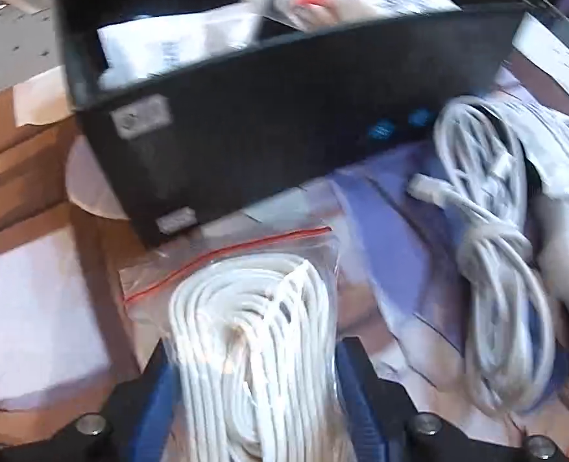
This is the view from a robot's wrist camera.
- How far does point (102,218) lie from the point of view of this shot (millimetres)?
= 147
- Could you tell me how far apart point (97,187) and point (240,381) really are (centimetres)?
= 10
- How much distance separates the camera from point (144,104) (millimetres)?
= 87
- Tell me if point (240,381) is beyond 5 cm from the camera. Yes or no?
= yes
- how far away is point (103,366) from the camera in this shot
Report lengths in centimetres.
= 12
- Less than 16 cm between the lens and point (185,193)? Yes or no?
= yes
